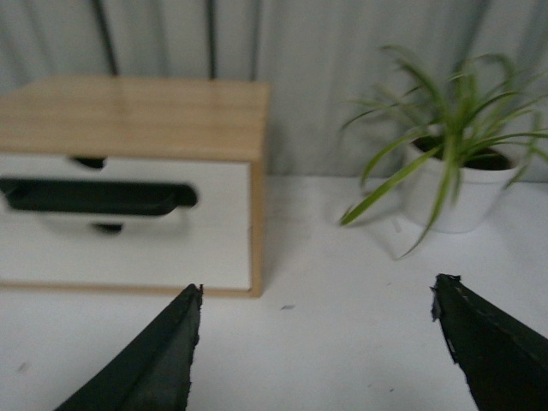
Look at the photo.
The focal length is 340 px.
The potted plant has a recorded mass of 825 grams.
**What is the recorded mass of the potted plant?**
825 grams

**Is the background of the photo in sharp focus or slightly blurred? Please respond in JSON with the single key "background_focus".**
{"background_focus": "slightly blurred"}

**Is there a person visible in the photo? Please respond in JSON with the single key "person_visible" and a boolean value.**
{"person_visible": false}

**Please identify which of the spot at <211, 191> and the spot at <322, 88> is nearest the camera.**
spot at <211, 191>

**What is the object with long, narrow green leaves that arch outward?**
A potted plant

**From this vantage point, how far off is the spot at <279, 286>, in mm? Just the number.**
475

**The potted plant @ <455, 163> — depth, in mm? Just the number.**
487

**What is the distance between the camera and the spot at <32, 244>, in mm? Just the number.**
404

